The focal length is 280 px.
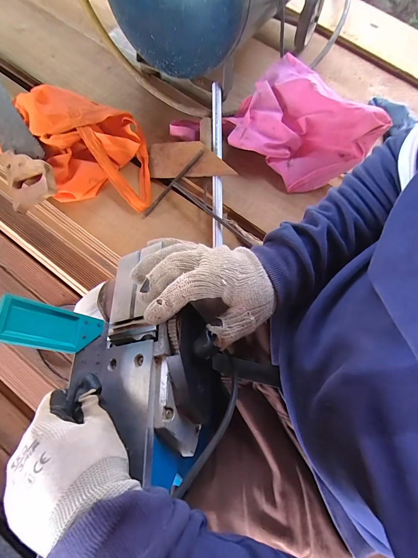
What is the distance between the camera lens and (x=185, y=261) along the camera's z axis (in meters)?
0.283

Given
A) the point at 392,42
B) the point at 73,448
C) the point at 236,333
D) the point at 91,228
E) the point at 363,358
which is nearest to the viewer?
the point at 73,448

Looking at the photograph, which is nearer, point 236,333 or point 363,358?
point 363,358

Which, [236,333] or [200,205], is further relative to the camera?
[200,205]

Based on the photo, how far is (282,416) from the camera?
0.328 m

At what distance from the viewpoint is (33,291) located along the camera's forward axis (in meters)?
0.828

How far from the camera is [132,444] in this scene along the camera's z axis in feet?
0.838

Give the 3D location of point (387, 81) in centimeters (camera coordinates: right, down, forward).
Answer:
(52.7, -58.1, 83.7)

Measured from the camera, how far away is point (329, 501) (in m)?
0.296

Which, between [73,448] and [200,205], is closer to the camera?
[73,448]

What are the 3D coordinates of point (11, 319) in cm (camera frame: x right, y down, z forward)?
(-17.1, 3.5, 24.6)

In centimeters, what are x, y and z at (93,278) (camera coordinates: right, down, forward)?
(-29.4, -0.2, 72.2)

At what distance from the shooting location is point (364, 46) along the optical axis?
2.855 feet

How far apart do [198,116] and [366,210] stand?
478mm

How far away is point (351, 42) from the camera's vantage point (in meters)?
0.878

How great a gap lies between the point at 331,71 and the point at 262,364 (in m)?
0.899

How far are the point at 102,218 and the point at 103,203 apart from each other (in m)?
0.037

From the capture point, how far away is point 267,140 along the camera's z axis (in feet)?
1.931

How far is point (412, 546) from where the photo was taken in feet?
0.598

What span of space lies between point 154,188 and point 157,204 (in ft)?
0.158

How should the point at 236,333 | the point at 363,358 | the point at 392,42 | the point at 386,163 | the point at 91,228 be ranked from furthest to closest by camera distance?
the point at 392,42 → the point at 91,228 → the point at 386,163 → the point at 236,333 → the point at 363,358

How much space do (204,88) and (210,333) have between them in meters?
0.663

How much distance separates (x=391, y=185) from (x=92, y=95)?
712 millimetres
